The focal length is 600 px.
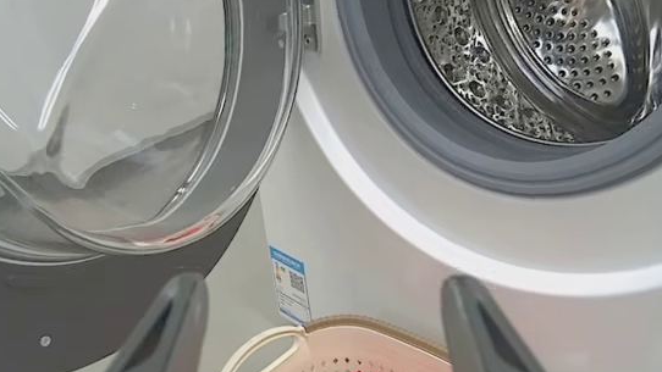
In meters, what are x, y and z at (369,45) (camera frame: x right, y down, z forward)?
(0.028, -0.110, 0.491)

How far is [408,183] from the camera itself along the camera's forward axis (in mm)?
541

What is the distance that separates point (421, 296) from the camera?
0.560 m

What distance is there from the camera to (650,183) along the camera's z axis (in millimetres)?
396

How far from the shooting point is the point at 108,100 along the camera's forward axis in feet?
1.088

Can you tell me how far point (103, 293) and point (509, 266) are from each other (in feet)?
1.027

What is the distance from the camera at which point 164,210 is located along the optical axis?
0.355 m

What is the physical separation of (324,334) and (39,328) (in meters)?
0.298

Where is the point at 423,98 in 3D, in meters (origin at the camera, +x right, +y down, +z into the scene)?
(0.074, -0.072, 0.513)

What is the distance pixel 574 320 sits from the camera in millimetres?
450

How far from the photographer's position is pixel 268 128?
0.401 metres

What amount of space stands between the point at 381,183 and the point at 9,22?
1.147 feet

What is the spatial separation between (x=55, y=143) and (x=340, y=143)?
0.304 metres

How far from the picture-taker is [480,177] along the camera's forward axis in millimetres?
484

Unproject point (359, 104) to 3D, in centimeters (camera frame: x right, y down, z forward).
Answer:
(2.3, -7.1, 53.9)

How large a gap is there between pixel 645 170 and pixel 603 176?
25mm

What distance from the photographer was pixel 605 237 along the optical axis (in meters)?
0.430

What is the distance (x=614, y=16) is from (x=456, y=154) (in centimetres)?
28.4
